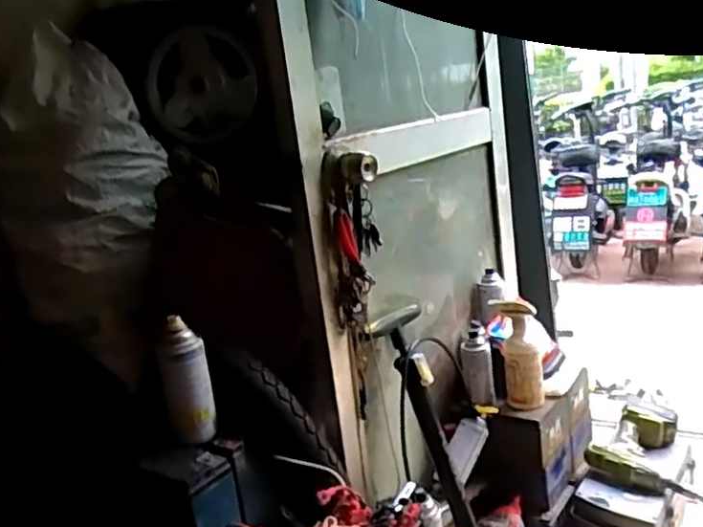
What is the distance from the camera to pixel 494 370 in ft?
4.509

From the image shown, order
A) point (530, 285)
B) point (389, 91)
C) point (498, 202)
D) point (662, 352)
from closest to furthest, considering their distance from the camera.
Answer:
1. point (389, 91)
2. point (498, 202)
3. point (530, 285)
4. point (662, 352)

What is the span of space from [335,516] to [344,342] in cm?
29.5

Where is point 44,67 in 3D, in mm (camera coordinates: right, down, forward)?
(-672, -429, 1375)

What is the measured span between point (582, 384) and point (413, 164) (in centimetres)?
63.8

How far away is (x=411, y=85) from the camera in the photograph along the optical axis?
1217mm

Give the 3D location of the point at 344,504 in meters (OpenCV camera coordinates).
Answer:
(-0.009, 0.313, 0.838)

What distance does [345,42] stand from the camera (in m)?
1.051

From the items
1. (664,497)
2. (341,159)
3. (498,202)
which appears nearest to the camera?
(341,159)

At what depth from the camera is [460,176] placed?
139.2cm

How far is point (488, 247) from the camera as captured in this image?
153.7 centimetres

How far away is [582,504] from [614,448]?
0.140 metres

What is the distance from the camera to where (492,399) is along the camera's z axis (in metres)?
1.372

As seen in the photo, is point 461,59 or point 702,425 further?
point 702,425

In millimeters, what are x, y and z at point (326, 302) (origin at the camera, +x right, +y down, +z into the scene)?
(-40, 62, 1022)

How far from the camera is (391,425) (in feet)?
3.823

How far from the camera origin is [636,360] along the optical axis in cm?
255.1

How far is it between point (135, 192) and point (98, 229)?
130 millimetres

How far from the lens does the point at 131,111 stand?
4.590 ft

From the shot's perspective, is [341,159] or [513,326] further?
[513,326]

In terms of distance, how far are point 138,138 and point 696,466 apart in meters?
1.440

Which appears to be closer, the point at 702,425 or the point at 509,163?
the point at 509,163

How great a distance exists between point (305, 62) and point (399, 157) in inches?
11.78
